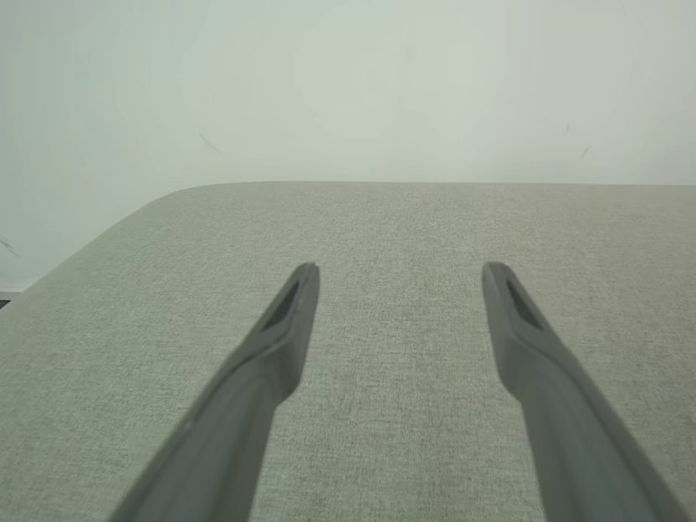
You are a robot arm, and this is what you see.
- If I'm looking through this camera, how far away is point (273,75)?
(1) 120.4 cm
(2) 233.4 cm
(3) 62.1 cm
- 3
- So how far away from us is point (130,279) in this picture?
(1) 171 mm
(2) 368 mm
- 2
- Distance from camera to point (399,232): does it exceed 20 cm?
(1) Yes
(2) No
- 1
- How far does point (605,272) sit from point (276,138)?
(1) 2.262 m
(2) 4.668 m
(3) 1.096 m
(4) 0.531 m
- 4
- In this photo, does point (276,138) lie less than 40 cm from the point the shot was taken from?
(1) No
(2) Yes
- 1
